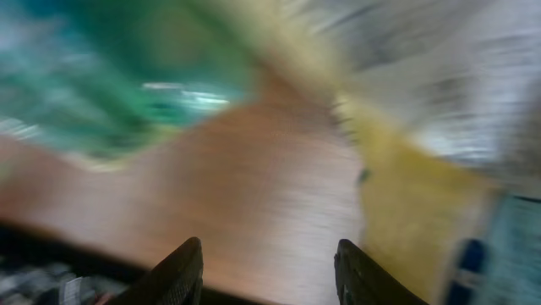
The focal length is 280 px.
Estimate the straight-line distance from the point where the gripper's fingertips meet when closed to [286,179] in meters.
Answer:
0.040

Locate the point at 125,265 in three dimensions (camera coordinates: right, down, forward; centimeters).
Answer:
(-12.9, 10.3, 24.6)

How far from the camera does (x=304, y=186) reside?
0.419 ft

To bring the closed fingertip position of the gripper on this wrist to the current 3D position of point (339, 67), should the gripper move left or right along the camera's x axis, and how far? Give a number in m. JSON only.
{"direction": "right", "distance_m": 0.023}

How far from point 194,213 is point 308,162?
3.28 inches

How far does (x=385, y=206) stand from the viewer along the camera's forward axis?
0.125 m

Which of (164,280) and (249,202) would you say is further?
(249,202)

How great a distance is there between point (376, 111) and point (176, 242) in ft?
0.545

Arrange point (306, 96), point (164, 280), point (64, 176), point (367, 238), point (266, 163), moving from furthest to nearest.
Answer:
point (64, 176) → point (367, 238) → point (266, 163) → point (306, 96) → point (164, 280)

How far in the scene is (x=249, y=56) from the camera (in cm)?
8.9

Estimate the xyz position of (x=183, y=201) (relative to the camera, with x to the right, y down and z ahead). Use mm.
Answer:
(-48, 28, 157)

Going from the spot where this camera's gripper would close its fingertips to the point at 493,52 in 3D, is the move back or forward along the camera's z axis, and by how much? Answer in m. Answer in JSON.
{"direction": "back", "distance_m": 0.021}

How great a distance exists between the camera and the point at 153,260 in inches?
8.98

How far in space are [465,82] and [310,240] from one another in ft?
0.367

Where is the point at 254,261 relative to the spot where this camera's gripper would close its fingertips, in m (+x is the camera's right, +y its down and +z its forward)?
(-0.010, 0.043, 0.099)

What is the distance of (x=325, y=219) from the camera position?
143 millimetres

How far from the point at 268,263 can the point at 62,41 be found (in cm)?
16.7

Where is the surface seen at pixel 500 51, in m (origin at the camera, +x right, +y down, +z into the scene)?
(0.063, -0.027, 0.074)

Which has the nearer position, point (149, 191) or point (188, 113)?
point (188, 113)

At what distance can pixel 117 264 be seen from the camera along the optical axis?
0.807ft

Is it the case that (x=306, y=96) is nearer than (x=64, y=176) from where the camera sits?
Yes

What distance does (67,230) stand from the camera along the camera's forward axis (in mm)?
221

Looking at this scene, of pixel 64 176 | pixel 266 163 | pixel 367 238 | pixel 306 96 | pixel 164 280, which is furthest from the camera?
pixel 64 176

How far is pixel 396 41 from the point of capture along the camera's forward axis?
77 mm

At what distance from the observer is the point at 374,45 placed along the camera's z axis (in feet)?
0.259

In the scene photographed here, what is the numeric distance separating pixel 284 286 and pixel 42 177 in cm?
18.2
